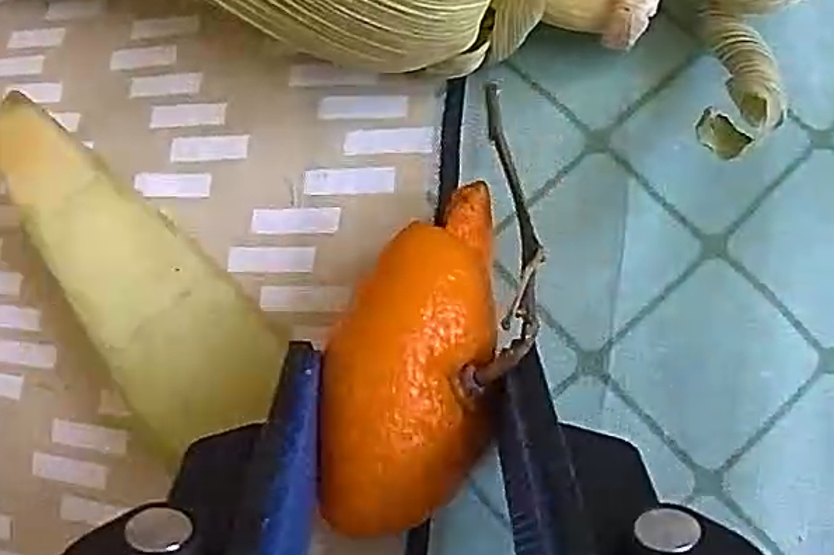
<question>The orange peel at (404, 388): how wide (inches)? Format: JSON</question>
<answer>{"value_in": 0.9}</answer>
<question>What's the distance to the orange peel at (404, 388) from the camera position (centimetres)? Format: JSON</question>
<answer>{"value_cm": 11.4}</answer>
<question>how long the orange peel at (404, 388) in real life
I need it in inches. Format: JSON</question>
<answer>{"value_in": 1.8}</answer>
